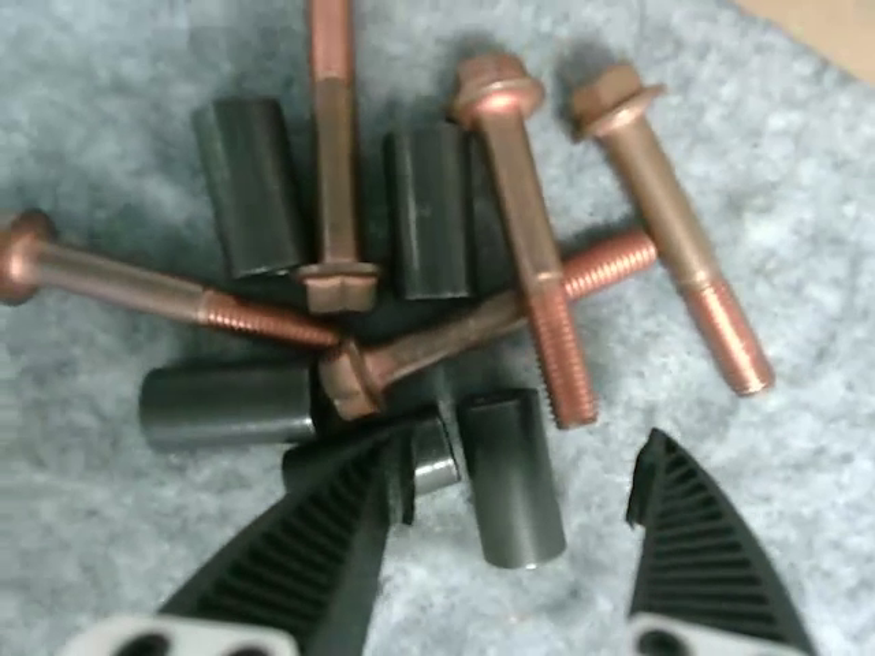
Input: What gripper opening do I need for the sleeve? Tell me briefly.
Output: 17 mm or so.
Input: Give the depth of the bolt relative to the camera. Tell me briefly.
Output: Looks like 118 mm.
Input: Could you work out the distance between the sleeve at column 509, row 499 and the bolt at column 527, row 246? Tell me briefly.
Output: 51 mm
Input: Longest visible extent of the sleeve? Tell me briefly.
Output: close to 36 mm
Input: distance from camera to the sleeve? Tell me briefly.
Output: Roughly 124 mm.
